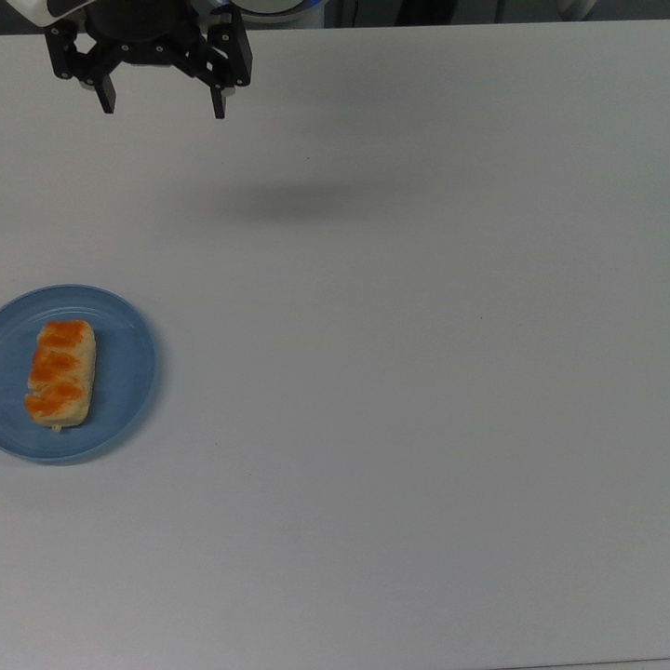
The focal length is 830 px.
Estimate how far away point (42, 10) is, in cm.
49.4
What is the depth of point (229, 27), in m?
0.599
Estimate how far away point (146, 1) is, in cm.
54.4
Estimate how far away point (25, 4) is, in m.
0.489
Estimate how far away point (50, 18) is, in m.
0.503
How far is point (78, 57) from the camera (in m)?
0.649
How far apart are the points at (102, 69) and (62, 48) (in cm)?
3.1
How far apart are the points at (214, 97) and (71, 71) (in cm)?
11.1
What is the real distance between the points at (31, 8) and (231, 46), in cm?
16.0
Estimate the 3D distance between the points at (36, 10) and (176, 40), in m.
0.133
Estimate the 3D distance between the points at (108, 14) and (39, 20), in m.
0.065
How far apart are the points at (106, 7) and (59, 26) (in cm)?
7.3
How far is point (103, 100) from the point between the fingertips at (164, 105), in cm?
4.9
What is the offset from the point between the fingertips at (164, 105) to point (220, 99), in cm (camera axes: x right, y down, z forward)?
5.0, 0.0, -2.0
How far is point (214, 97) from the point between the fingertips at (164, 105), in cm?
5.5
